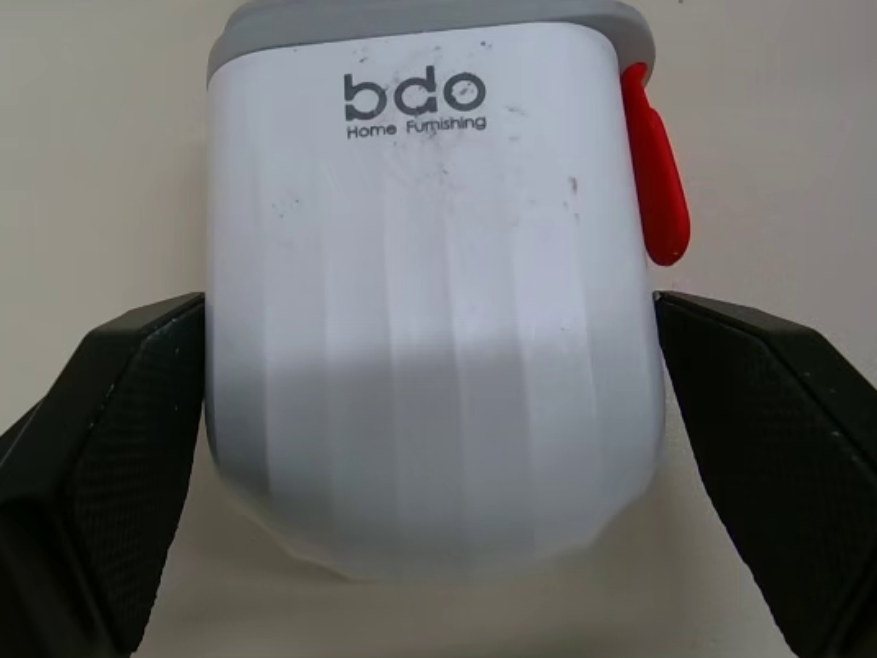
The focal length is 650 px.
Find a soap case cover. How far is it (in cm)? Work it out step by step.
Pixel: (435, 314)
Edge pixels: (208, 279), (645, 266)
Size in pixels = √((645 - 208)² + (279 - 266)²) = 437 px
Real size ≈ 5.8 cm
Distance = focal length × real size / size in pixels = 650 × 5.8 / 437 = 8.6 cm
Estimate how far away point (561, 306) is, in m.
0.078
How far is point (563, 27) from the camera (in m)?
0.092
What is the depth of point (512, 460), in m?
0.074
